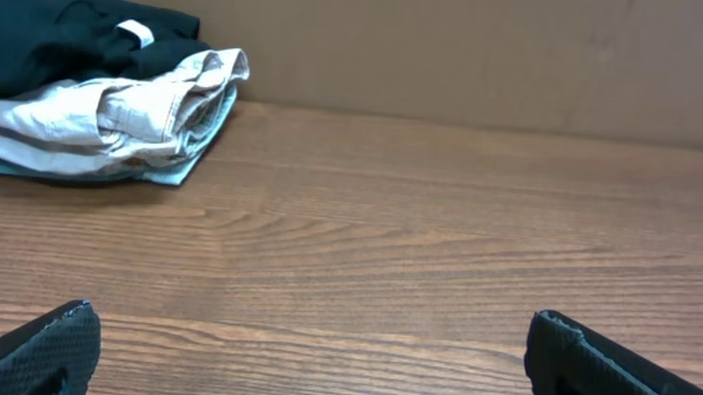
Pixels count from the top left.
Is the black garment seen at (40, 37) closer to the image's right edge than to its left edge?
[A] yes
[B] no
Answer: [B]
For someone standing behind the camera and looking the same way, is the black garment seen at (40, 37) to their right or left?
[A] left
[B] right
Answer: [A]
